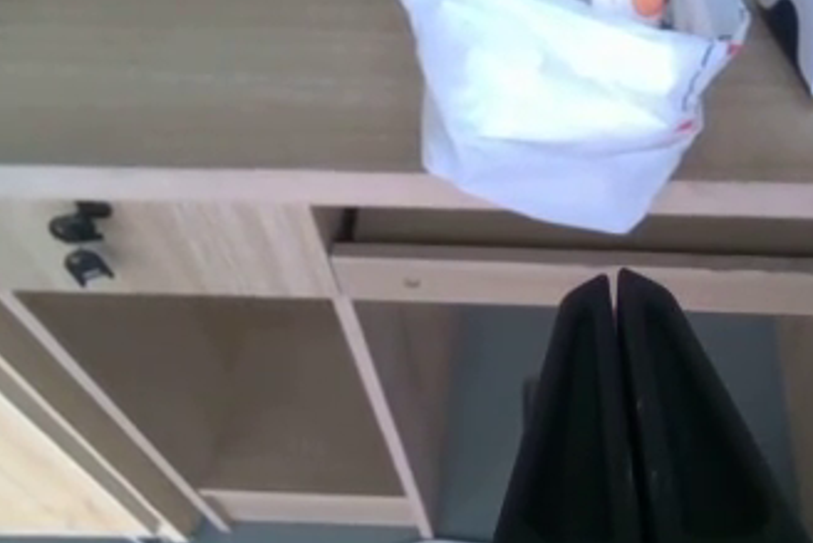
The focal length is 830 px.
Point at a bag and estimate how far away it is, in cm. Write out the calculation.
Pixel: (546, 48)
Edge pixels: (417, 54), (732, 54)
Span in the image = 732 - 417 = 315 px
Real span ≈ 16.6 cm
Distance from the camera = focal length × real span / span in the image = 830 × 16.6 / 315 = 43.7 cm
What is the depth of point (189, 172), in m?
0.505
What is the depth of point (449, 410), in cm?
123.8
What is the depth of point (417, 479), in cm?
98.9
